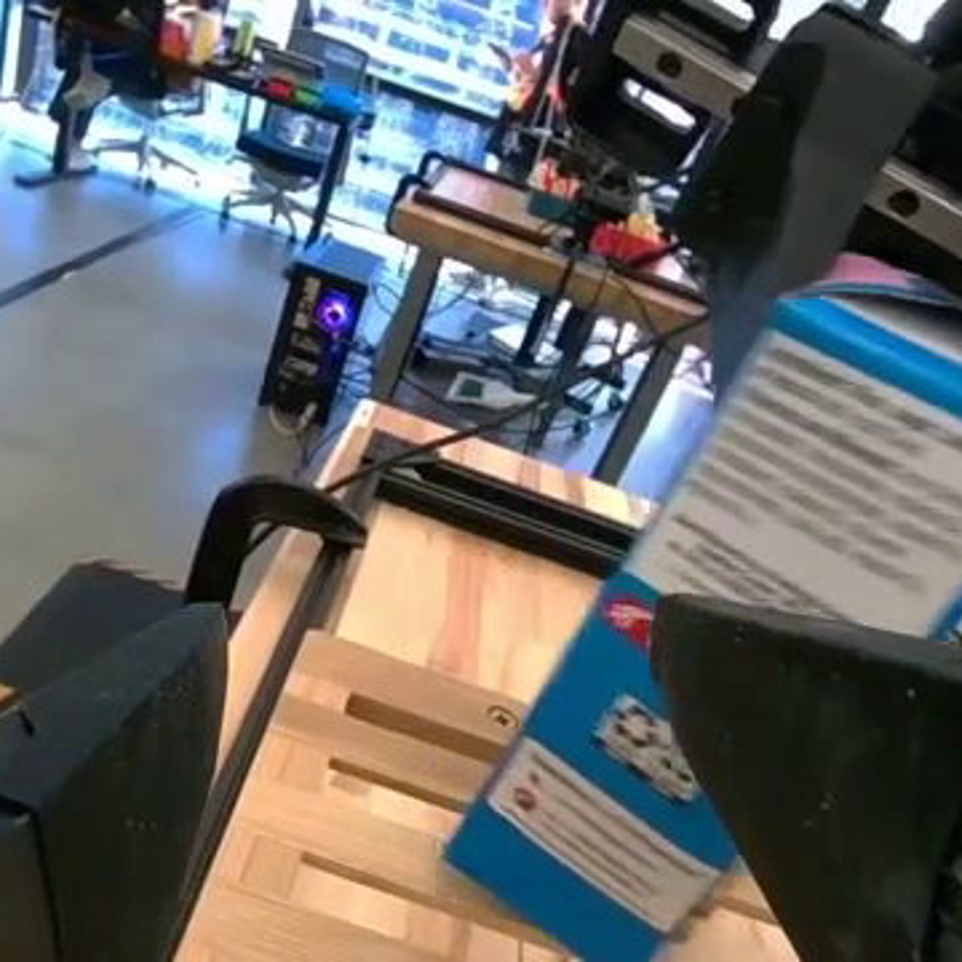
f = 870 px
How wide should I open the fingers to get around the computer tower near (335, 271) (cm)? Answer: 22.5 cm.
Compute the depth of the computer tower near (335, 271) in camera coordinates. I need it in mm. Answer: 2518 mm.
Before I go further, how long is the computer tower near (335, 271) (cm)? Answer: 55.4 cm.
